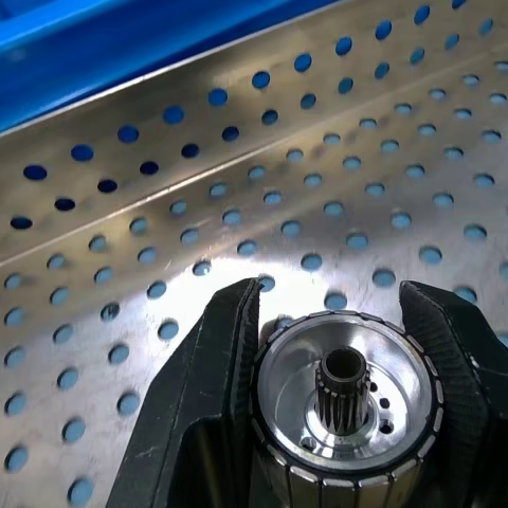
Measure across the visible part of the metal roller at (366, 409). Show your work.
Real size: about 3.3 cm
Opposite edges: (253, 409), (441, 409)
Size in pixels = 441 - 253 = 188 px
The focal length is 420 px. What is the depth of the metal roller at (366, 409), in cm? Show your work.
Distance from the camera = focal length * real size / size in pixels = 420 * 3.3 / 188 = 7.4 cm
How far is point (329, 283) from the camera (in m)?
0.13
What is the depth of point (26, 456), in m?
0.11
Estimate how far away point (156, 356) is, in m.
0.12
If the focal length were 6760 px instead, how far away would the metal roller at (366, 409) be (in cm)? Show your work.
Distance from the camera = focal length * real size / size in pixels = 6760 * 3.3 / 188 = 118.7 cm
